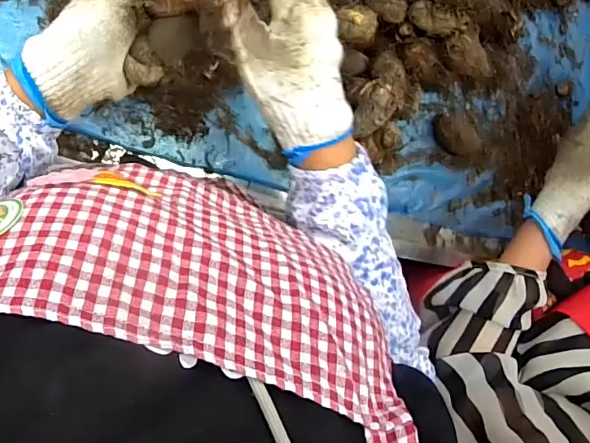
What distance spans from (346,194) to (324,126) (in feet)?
0.160

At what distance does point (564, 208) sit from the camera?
0.432 meters

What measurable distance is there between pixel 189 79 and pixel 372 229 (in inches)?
9.57

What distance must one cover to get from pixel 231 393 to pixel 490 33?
0.525 metres

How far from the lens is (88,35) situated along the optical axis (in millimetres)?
278

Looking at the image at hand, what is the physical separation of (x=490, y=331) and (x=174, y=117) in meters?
0.370

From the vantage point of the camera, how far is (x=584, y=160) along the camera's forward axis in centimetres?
41.7

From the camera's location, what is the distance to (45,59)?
27.8 cm

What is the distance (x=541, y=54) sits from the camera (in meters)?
0.634

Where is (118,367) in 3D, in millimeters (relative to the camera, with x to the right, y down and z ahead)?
(-62, 57, 175)

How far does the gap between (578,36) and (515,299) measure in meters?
0.470

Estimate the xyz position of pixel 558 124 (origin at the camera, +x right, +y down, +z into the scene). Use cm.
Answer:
(38.6, -10.9, 64.0)

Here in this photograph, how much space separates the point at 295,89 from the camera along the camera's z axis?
31.3cm

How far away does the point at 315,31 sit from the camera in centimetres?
30.7

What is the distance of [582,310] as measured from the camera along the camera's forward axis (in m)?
0.415

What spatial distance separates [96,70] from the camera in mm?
299

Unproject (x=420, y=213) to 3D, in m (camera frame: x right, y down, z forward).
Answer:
(0.152, -0.005, 0.591)
